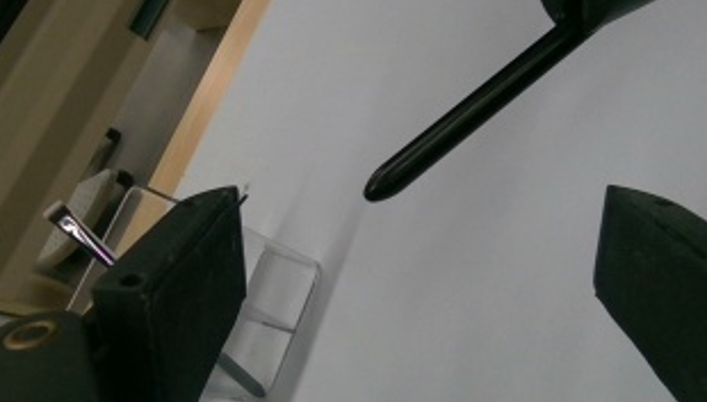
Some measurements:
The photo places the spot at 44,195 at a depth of 4.3 feet.
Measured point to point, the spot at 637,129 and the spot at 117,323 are 0.7 feet apart.
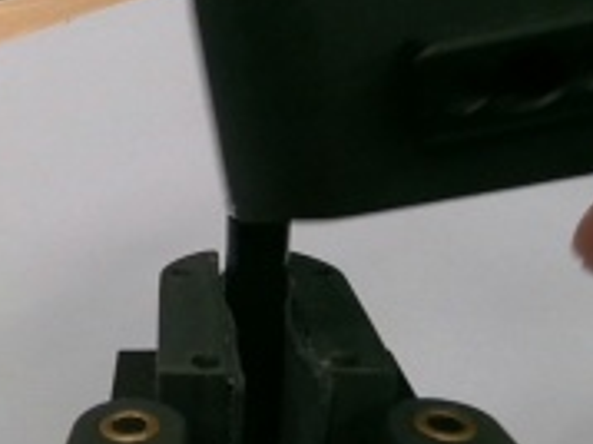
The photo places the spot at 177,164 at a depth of 1.1 feet.
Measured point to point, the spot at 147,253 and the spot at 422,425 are 0.8 feet apart.
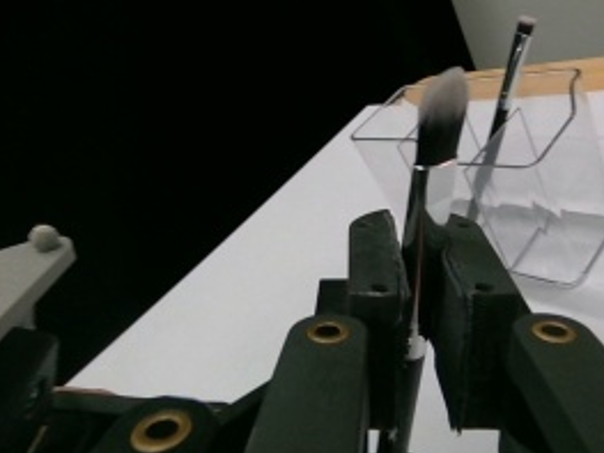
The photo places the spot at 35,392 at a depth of 0.4 feet.
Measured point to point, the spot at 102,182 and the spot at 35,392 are 3.1 feet apart.
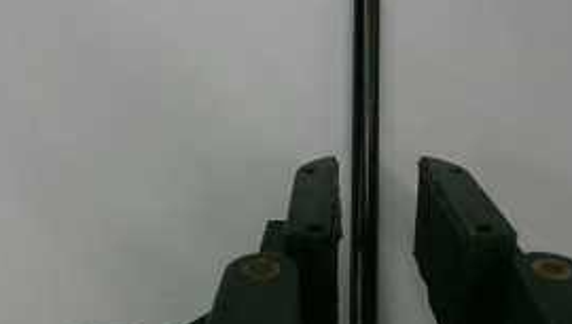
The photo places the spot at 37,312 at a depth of 0.4 feet.
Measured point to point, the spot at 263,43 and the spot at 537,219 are 0.3 feet apart.
